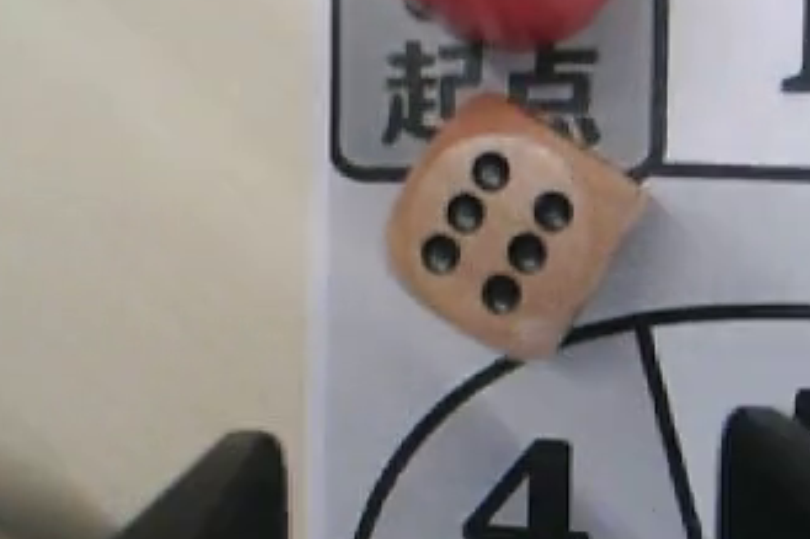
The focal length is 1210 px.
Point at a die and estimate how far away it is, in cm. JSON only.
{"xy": [508, 227], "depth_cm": 16.3}
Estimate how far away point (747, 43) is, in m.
0.18
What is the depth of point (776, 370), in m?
0.19
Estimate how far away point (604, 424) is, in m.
0.19
